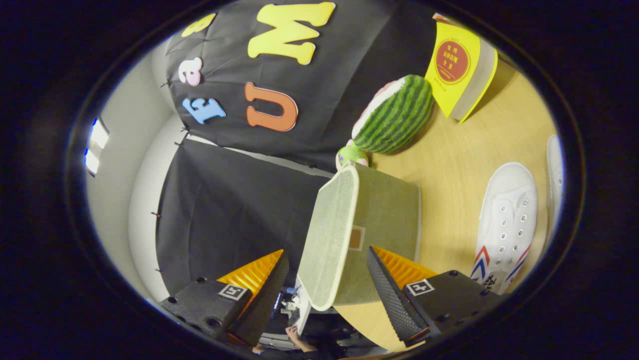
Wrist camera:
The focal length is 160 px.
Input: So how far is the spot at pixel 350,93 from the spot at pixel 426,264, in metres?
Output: It comes to 0.670 metres.
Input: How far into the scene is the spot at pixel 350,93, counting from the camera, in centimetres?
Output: I'd say 53.9 centimetres.
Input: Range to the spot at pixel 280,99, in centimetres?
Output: 64.0 centimetres or so.
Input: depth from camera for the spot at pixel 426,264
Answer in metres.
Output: The depth is 0.215 metres.
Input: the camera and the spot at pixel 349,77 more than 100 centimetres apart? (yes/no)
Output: No.
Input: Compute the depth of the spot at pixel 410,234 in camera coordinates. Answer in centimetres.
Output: 23.3 centimetres, roughly.
